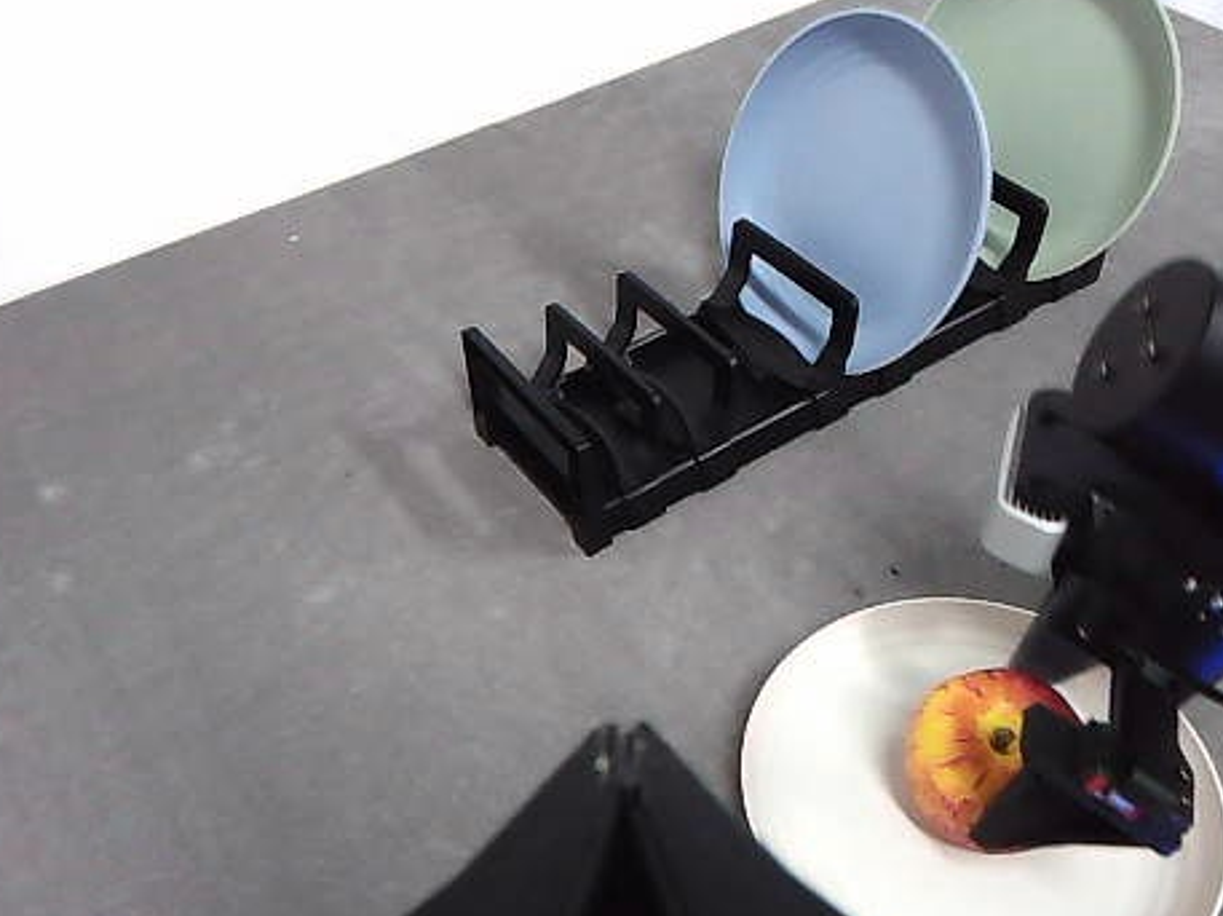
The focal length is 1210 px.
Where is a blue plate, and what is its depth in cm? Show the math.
Pixel: (857, 183)
Edge pixels: (799, 248), (964, 76)
Apparent span = √((964 − 799)² + (248 − 76)²) = 238 px
Physical span ≈ 13.4 cm
Distance = focal length × physical span ÷ apparent span = 1210 × 13.4 ÷ 238 = 68.1 cm
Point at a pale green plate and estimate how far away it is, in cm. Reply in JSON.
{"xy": [1085, 60], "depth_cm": 72.0}
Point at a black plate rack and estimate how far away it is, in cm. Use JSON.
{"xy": [659, 395], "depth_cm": 65.5}
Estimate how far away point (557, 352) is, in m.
0.690
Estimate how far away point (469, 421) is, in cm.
71.8
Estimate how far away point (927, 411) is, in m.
0.709
